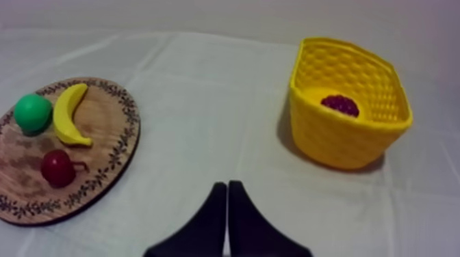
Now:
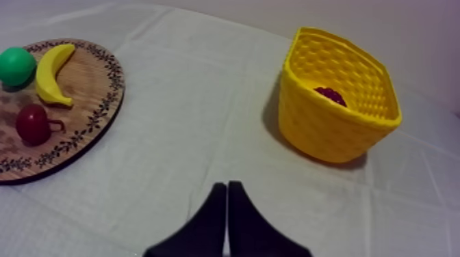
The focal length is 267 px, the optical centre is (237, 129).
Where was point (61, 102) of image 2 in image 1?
[81, 143]
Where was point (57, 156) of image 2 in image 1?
[84, 195]
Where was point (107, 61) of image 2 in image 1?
[120, 96]
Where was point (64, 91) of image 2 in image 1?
[82, 131]
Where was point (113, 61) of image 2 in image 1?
[125, 95]
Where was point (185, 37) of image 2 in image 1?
[193, 60]
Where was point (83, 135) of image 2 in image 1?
[106, 173]
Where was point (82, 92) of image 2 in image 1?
[100, 130]
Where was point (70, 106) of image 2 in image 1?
[90, 146]
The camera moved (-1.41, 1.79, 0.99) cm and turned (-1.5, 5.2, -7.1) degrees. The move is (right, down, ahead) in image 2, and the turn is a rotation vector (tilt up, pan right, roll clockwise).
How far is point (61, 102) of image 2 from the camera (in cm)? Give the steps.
In image 1: (81, 143)
Lens distortion: too large to triangulate
Estimated depth: about 29.9 cm
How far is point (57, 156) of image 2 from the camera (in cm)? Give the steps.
In image 1: (84, 195)
Lens distortion: too large to triangulate
Estimated depth: about 25.1 cm
